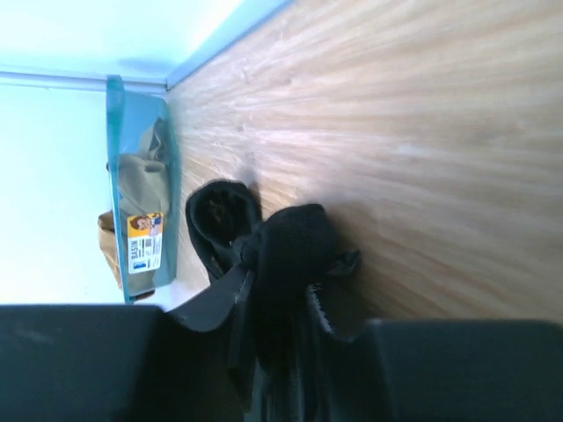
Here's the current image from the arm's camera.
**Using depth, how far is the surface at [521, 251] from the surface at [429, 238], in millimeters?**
roughly 22 mm

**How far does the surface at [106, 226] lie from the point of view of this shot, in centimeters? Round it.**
65 cm or so.

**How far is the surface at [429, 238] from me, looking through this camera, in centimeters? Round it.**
Around 9 cm.

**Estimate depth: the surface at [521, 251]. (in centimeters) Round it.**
Around 7 cm.

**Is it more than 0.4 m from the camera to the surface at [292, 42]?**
no

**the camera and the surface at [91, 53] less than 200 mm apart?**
no

